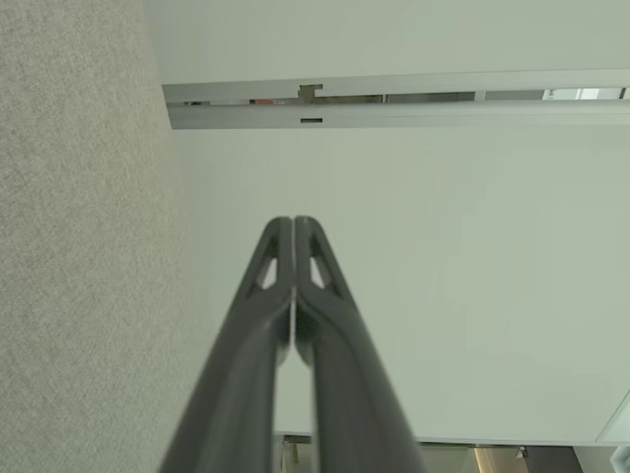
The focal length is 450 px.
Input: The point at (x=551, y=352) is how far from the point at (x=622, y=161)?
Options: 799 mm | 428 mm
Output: 428 mm
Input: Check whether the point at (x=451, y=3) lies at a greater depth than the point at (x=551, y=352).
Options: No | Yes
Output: No
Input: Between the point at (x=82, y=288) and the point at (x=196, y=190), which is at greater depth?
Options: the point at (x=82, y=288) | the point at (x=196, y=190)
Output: the point at (x=196, y=190)
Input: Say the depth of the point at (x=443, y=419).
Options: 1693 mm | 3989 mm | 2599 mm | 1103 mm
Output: 1103 mm
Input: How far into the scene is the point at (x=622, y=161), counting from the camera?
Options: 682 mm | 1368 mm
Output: 682 mm
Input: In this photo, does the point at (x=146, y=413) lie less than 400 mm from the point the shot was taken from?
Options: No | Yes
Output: Yes
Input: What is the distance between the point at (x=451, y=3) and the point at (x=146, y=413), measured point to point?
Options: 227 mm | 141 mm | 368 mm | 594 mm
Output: 594 mm
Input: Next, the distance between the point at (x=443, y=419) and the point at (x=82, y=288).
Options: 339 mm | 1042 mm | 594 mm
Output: 1042 mm
